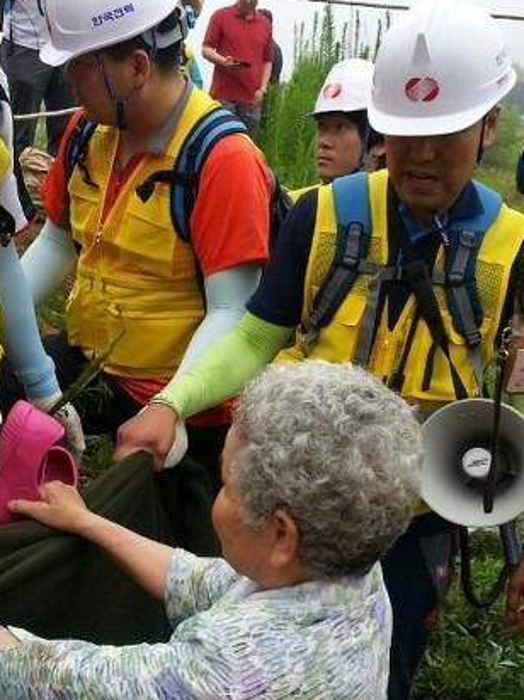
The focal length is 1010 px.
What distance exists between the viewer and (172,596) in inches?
69.4

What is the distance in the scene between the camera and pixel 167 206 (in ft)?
8.97

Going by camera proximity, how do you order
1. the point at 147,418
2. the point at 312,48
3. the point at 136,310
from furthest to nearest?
the point at 312,48 → the point at 136,310 → the point at 147,418

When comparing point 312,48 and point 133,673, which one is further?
point 312,48

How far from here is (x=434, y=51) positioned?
2379mm

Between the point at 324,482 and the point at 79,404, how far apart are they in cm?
188

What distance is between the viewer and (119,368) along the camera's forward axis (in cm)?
299

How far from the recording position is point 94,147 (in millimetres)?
2991

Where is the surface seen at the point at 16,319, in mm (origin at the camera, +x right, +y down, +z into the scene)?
(-640, -80, 2610)

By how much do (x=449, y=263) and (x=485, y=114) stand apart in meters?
0.35

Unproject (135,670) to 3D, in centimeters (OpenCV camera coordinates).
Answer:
(-17, 42, 132)

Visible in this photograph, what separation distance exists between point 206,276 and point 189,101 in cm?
50

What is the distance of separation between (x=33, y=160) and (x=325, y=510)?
3.30m

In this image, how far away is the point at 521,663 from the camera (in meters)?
3.80

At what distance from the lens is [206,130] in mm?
2737

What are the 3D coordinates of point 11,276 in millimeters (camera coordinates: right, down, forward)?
(-631, -184, 2525)

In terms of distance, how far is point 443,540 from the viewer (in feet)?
8.20

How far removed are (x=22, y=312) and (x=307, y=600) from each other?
148 centimetres

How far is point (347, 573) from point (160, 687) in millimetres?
305

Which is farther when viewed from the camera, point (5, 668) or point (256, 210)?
point (256, 210)

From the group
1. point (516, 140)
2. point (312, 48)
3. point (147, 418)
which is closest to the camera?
point (147, 418)

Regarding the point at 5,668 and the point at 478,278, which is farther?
the point at 478,278

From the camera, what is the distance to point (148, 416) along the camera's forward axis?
2308 millimetres
